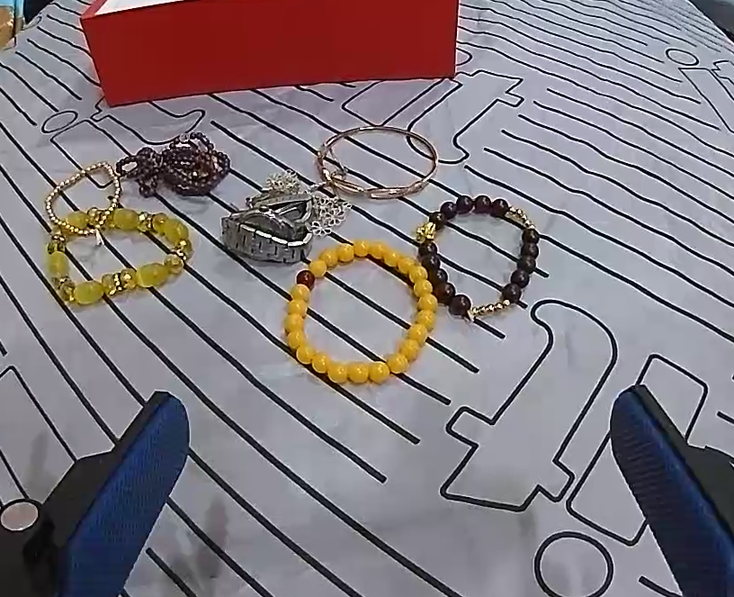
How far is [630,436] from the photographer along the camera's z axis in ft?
0.34

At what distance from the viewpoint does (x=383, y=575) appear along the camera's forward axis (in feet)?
0.53

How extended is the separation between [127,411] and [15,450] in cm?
5.5

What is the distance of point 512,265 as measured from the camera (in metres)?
0.23

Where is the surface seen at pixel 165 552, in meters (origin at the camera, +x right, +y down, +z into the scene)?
(-0.068, 0.086, 0.165)

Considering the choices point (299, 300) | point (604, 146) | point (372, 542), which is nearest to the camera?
point (372, 542)

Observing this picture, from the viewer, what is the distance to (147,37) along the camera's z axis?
28.7cm

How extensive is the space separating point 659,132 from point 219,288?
0.838ft

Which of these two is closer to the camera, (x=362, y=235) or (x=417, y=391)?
(x=417, y=391)

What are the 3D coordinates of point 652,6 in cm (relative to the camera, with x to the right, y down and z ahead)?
(25.0, -25.3, 39.5)

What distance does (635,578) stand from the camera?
15.1 centimetres

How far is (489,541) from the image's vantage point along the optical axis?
0.17 m

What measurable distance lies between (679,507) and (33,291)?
26.9cm

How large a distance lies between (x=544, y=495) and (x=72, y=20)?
21.05 inches

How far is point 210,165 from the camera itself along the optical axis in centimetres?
26.8

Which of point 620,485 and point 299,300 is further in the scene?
point 299,300

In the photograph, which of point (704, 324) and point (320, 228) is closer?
point (704, 324)

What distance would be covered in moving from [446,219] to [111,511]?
0.655ft

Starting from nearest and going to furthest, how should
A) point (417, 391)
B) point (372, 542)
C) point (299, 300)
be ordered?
point (372, 542), point (417, 391), point (299, 300)

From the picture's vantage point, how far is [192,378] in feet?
0.68

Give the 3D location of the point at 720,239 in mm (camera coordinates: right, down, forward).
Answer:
(174, -26, 234)

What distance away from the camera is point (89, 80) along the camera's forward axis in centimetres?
35.3

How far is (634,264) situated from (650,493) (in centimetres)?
16.1
